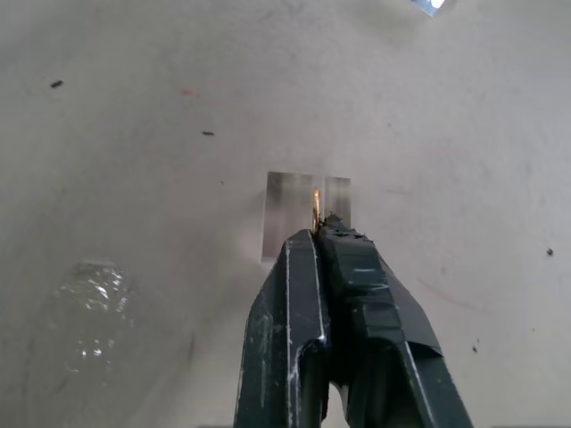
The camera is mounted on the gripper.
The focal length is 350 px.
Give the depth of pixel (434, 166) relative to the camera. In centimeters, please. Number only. 13.8
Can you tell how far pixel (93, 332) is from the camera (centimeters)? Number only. 10.2
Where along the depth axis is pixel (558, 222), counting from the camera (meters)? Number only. 0.139
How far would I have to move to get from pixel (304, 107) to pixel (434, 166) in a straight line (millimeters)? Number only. 56
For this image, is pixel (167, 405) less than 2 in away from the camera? nope
